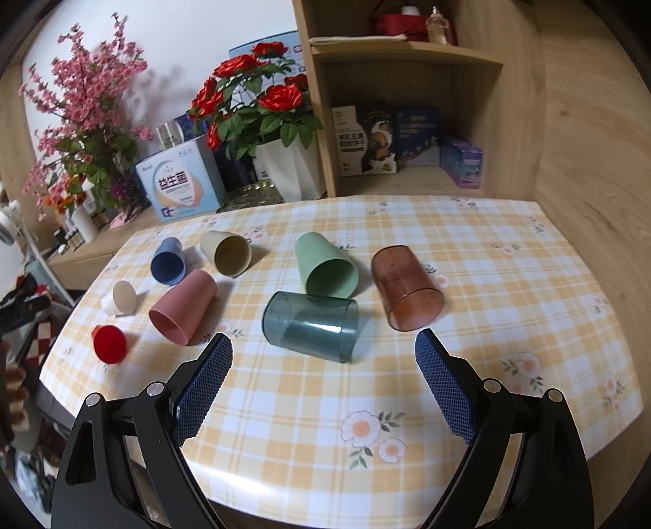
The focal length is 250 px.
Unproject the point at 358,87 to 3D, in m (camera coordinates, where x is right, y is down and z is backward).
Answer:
(0.120, -0.588, -0.648)

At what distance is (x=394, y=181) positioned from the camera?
663mm

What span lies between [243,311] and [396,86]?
0.792m

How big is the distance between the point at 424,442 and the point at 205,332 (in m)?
0.312

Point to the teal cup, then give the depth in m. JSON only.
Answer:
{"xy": [311, 326], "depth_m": 0.242}

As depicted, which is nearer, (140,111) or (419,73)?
(419,73)

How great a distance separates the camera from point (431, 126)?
25.41 inches

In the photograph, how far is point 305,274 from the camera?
305mm

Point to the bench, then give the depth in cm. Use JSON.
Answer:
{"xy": [509, 326], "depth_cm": 25.4}

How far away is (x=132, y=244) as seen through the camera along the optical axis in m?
0.622

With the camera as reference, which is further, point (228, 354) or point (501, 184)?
point (501, 184)

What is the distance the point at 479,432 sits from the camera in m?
0.050

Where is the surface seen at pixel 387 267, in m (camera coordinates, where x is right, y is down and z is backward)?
(0.078, -0.003, -0.289)

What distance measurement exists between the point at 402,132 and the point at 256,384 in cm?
76.7

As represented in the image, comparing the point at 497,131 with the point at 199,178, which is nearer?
the point at 497,131

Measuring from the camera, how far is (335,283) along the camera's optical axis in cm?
35.4

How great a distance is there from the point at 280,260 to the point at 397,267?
0.706 feet

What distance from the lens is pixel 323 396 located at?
0.241m

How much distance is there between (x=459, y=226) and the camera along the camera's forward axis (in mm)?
428
